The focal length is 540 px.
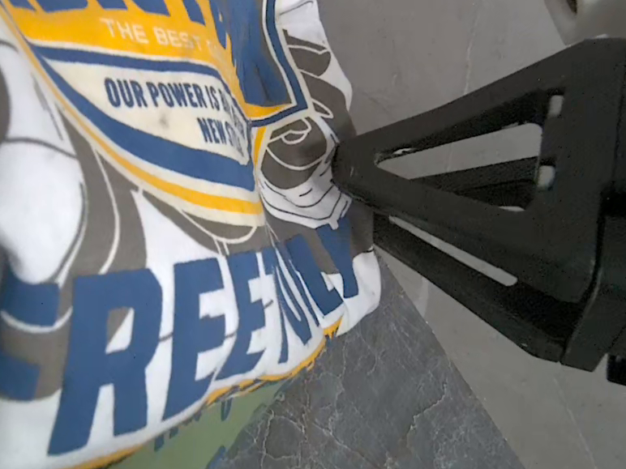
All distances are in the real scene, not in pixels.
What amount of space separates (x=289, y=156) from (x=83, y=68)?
0.092 meters

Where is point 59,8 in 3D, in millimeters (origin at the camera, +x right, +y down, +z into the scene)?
(-54, -46, 107)

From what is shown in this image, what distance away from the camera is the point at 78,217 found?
0.077 meters

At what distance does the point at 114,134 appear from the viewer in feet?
0.341

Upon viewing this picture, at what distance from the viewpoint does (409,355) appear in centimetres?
35.1

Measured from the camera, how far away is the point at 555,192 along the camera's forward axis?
160 mm

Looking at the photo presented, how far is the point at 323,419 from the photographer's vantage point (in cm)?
25.9

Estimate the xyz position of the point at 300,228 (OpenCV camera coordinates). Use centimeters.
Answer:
(-0.6, -0.2, 17.8)

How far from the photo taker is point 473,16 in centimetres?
42.2

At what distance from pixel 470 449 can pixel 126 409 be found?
289 mm

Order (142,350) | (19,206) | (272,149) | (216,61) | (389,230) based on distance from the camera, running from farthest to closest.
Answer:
(389,230) > (272,149) > (216,61) > (142,350) > (19,206)

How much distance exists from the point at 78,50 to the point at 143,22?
28 mm

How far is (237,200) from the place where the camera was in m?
0.138

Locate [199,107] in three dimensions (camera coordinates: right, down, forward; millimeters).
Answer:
(-30, -31, 137)

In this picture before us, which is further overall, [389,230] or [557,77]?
[389,230]

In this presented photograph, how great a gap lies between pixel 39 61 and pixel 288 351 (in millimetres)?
91

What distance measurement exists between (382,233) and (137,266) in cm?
13.0

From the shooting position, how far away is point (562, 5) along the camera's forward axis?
0.784 feet

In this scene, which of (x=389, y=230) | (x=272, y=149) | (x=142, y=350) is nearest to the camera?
(x=142, y=350)

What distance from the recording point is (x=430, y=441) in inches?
12.42

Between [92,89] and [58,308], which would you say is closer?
[58,308]

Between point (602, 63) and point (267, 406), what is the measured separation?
156 mm
